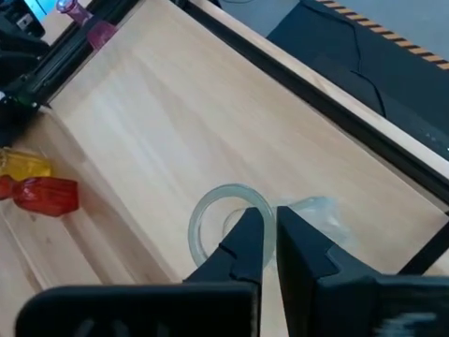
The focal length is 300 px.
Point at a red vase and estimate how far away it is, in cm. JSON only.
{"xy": [43, 195], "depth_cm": 45.4}
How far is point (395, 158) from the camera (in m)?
0.38
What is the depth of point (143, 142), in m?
0.32
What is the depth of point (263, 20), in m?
1.55
